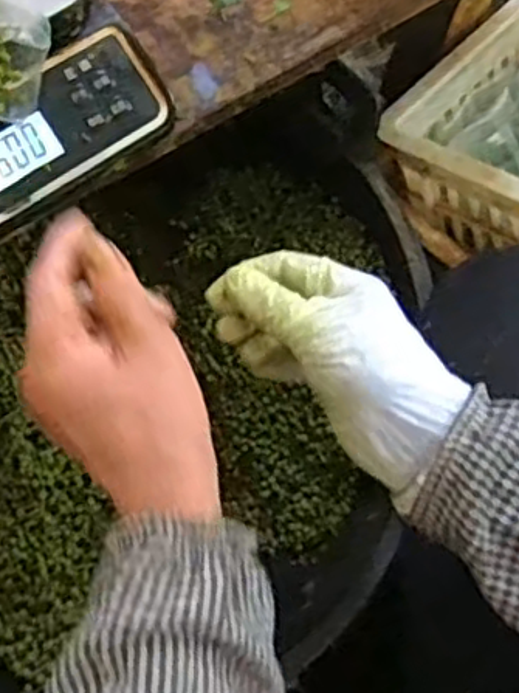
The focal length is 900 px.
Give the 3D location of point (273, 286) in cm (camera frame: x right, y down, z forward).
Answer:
(0.6, -2.9, 42.4)

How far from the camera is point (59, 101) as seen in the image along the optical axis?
1.476 ft

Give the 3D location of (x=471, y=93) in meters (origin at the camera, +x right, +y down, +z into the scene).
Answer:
(0.165, -0.197, 0.691)

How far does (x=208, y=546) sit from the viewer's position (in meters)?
0.342

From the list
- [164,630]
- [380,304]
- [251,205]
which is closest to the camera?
[164,630]

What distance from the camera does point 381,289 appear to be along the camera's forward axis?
42.9 centimetres

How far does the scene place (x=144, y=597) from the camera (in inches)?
12.93

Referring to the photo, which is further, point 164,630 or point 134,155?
point 134,155

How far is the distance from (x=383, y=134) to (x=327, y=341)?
0.285m

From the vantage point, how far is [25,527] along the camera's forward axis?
61.4 centimetres

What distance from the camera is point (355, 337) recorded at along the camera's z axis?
40.1 cm

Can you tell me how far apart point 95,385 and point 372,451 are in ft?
0.416

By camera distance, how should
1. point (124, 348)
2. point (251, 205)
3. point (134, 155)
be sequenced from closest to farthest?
point (124, 348), point (134, 155), point (251, 205)

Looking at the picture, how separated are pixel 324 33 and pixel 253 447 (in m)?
0.284

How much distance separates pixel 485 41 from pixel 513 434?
41.7cm

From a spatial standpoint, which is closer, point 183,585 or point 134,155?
point 183,585

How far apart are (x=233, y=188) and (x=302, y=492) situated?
22.6 centimetres

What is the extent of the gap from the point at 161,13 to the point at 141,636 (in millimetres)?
349

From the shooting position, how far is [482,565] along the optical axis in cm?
38.8

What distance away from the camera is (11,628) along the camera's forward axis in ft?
1.909

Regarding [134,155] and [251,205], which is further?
[251,205]

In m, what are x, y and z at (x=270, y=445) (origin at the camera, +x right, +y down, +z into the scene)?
(0.007, 0.067, 0.630)

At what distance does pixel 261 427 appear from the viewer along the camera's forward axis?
0.633 m
